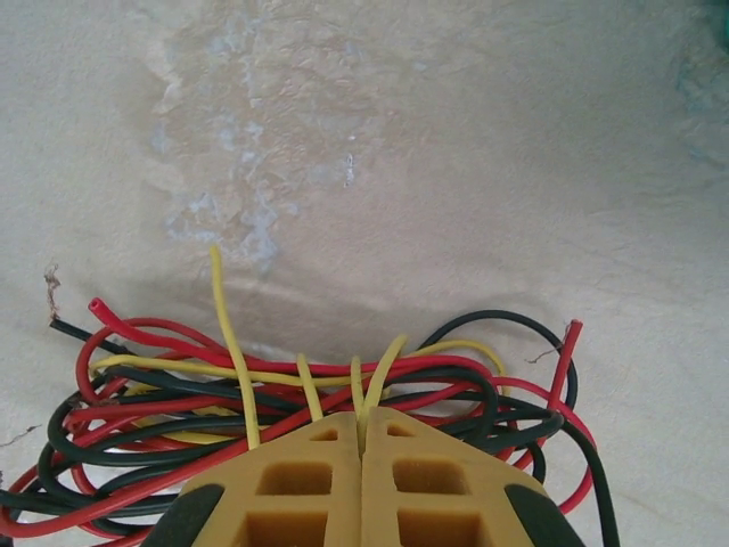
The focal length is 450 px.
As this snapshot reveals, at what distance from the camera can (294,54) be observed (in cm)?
16.4

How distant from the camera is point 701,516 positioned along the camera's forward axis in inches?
7.30

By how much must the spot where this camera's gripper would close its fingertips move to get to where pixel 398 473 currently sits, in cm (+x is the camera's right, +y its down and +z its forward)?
(0.5, -0.2, -2.3)

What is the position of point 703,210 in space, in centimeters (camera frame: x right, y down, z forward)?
(13.7, -2.4, 17.8)

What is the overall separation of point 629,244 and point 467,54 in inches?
3.84

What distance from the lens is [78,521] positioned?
0.356 ft

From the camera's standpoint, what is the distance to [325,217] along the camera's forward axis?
16.8cm

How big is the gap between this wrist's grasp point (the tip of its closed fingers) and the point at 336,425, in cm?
1.3

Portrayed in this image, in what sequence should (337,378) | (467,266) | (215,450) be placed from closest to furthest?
1. (215,450)
2. (337,378)
3. (467,266)

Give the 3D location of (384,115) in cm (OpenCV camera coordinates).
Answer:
(0.8, -5.8, 16.7)

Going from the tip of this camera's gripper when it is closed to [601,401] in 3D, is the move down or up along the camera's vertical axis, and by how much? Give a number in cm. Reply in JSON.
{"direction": "down", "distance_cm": 1.9}

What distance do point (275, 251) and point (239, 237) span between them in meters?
0.014

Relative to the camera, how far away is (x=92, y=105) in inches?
6.29

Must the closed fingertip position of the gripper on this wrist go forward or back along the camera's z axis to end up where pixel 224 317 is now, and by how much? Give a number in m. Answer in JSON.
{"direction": "forward", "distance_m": 0.062}

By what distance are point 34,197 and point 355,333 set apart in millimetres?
126

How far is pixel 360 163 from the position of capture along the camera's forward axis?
0.168 metres

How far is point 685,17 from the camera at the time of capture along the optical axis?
0.568ft

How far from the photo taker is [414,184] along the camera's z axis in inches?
6.67

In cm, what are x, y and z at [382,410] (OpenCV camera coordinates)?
(0.4, 2.8, 9.1)

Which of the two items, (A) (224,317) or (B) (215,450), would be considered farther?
(A) (224,317)

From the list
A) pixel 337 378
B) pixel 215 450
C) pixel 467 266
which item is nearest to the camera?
pixel 215 450

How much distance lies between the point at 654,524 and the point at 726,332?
8.5 centimetres

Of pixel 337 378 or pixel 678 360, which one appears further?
pixel 678 360

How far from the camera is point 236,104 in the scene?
0.163 meters

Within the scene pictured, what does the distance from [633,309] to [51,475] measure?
20.6 cm

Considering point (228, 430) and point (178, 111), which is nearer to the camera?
point (228, 430)

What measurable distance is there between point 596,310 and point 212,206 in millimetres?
154
